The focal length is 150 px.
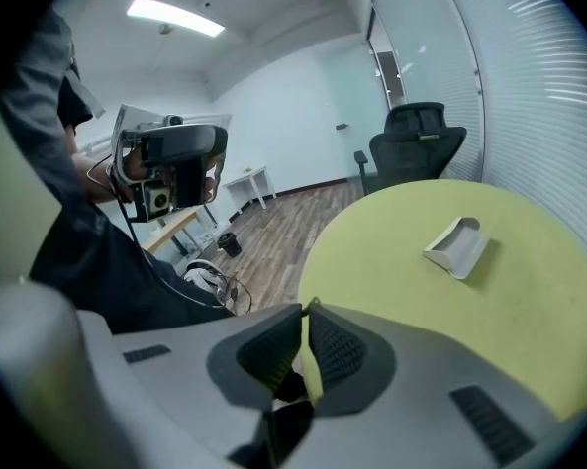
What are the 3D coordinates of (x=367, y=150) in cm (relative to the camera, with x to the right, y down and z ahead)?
(123.0, -140.5, 210.1)

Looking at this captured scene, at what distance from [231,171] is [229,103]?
144.5 centimetres

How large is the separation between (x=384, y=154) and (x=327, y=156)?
205.2 centimetres

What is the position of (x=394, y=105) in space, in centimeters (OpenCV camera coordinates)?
(149.0, -195.2, 148.9)

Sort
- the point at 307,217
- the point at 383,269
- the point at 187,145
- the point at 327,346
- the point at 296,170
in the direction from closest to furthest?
the point at 327,346 → the point at 187,145 → the point at 383,269 → the point at 307,217 → the point at 296,170

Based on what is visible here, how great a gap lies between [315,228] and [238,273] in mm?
1071

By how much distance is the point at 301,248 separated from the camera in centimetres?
162.0

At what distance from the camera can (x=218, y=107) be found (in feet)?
7.722

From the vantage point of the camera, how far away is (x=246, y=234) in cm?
236.5

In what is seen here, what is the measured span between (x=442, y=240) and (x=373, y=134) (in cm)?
253.9

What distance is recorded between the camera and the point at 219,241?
1865 mm

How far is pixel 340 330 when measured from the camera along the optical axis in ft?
0.217

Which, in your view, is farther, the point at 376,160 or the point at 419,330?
the point at 376,160

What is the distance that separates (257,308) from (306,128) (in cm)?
270.1

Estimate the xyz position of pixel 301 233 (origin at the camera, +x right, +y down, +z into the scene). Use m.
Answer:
(0.099, -0.018, 1.855)

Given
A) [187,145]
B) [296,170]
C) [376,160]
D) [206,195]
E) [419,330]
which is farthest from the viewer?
[296,170]

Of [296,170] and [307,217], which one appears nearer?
[307,217]

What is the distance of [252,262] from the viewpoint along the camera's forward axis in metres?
1.706

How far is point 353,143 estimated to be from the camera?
83.26 inches

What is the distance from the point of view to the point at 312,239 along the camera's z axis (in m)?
1.674

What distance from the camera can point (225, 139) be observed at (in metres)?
0.114

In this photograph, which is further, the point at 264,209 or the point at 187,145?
the point at 264,209

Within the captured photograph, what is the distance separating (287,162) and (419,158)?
8.200ft
